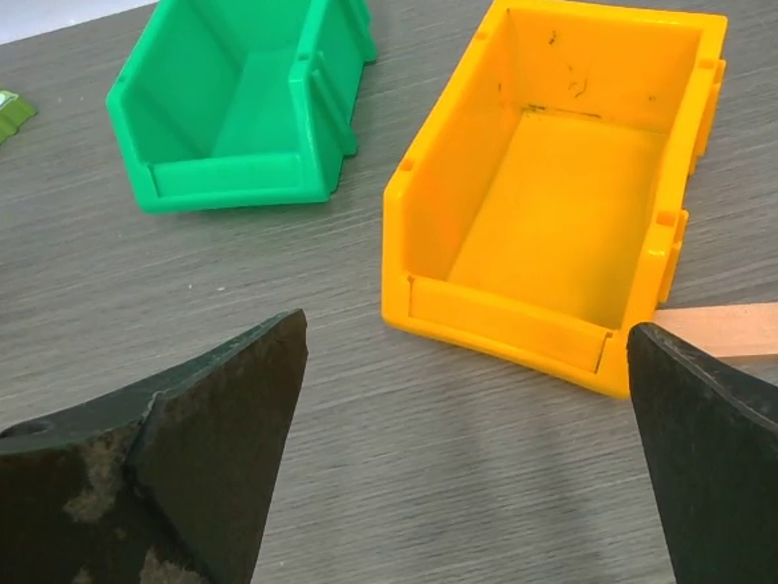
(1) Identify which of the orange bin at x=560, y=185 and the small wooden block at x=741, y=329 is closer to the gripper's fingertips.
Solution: The small wooden block.
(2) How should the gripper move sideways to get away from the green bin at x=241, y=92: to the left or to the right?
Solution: Right.
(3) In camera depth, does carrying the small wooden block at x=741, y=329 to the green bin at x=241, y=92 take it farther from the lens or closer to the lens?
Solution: Farther.
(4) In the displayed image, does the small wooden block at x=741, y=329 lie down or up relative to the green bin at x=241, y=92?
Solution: Down.
